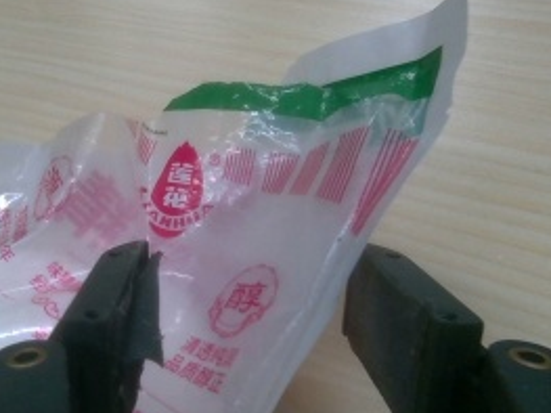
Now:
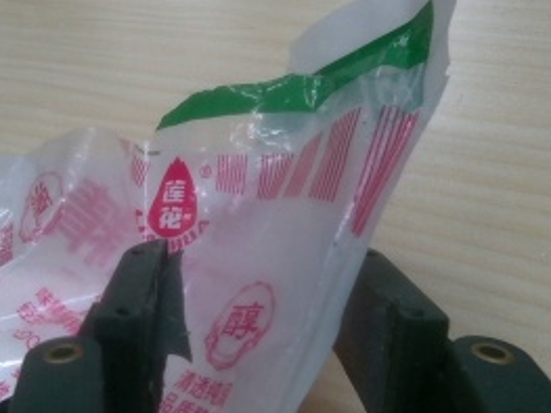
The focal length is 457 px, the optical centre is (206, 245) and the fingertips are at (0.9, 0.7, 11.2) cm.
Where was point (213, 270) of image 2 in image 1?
[216, 250]
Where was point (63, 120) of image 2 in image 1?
[66, 112]
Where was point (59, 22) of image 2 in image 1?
[61, 17]
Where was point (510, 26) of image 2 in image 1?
[482, 52]
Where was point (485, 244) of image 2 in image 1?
[453, 245]
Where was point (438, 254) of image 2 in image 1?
[414, 253]
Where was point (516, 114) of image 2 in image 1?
[484, 132]
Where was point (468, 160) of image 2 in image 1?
[441, 171]
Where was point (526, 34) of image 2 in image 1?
[496, 61]
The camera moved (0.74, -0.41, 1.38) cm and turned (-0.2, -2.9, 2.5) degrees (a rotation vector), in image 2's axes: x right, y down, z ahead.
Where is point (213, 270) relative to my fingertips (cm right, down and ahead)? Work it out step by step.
Same point in image 1: (216, 250)
Lens distortion: small
Without the rotation = (216, 250) rotated by (0.2, 2.9, -2.5) degrees = (239, 247)
Parallax in x = 239 − 213 = 26 px
Pixels from centre = 239 − 206 = 33 px
Depth = (focal length × move right − pixels from centre × move ahead) ÷ parallax = (457 × 0.74 − 33 × 1.38) ÷ 26 = (338.18 − 45.54) ÷ 26 = 292.64 ÷ 26 = 11.3 cm
Right of the camera = (x − centre x) × depth ÷ focal length = (213 − 206) × 11.3 ÷ 457 = 0.2 cm
Down from the camera = (y − centre y) × depth ÷ focal length = (270 − 245) × 11.3 ÷ 457 = 0.6 cm
Offset = (right, down, depth) − fingertips = (0.2, 0.6, 11.3) − (0.9, 0.7, 11.2) = (-0.7, -0.1, 0.1) cm
Is that point where the fingertips would close? yes
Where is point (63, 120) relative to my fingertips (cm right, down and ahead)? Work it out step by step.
Same point in image 1: (66, 112)
Lens distortion: small
Without the rotation = (66, 112) rotated by (0.2, 2.9, -2.5) degrees = (85, 118)
Parallax in x = 85 − 63 = 22 px
Pixels from centre = 85 − 206 = -121 px
Depth = (focal length × move right − pixels from centre × move ahead) ÷ parallax = (457 × 0.74 − (-121) × 1.38) ÷ 22 = (338.18 − (-166.98)) ÷ 22 = 505.16 ÷ 22 = 23.0 cm
Right of the camera = (x − centre x) × depth ÷ focal length = (63 − 206) × 23.0 ÷ 457 = -7.2 cm
Down from the camera = (y − centre y) × depth ÷ focal length = (120 − 245) × 23.0 ÷ 457 = -6.3 cm
Offset = (right, down, depth) − fingertips = (-7.2, -6.3, 23.0) − (0.9, 0.7, 11.2) = (-8.1, -7.0, 11.8) cm
Is that point where the fingertips would close? no
